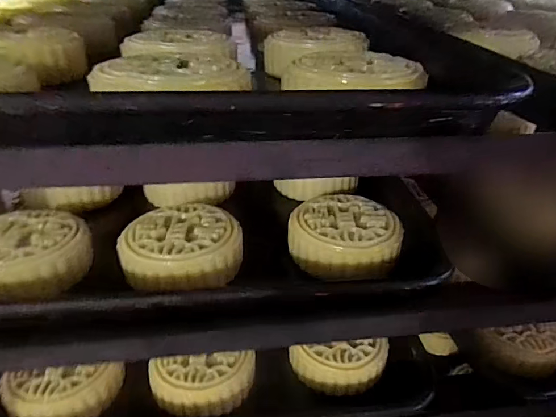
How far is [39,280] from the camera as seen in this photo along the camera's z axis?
0.741ft

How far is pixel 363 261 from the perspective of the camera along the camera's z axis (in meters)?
0.24

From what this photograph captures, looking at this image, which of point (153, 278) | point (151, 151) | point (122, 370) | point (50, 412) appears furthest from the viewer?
point (122, 370)

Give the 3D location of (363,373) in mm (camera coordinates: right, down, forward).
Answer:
(58, 113, 283)

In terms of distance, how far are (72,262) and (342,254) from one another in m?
0.15

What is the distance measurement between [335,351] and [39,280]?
7.50 inches

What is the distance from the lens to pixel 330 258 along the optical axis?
243 mm

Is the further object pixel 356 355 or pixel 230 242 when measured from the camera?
pixel 356 355

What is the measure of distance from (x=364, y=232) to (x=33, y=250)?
0.19 metres

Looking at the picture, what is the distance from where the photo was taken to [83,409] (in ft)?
0.87

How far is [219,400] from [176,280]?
3.79 inches

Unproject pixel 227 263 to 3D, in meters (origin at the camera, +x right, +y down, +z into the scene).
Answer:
(-0.029, 0.032, 0.241)

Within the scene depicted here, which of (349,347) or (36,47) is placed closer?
(36,47)

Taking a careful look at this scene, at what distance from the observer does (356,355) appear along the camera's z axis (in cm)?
28.7

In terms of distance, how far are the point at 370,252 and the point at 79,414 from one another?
0.21 m

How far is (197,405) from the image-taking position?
26.5cm

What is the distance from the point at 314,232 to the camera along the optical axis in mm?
250

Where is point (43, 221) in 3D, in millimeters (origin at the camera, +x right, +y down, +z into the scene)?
(-142, 8, 256)

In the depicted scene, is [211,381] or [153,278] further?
[211,381]

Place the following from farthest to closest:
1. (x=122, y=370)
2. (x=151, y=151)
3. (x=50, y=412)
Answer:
(x=122, y=370) > (x=50, y=412) > (x=151, y=151)

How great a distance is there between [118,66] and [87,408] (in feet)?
0.69

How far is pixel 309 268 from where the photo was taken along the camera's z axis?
0.25m

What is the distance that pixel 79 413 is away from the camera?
263 mm
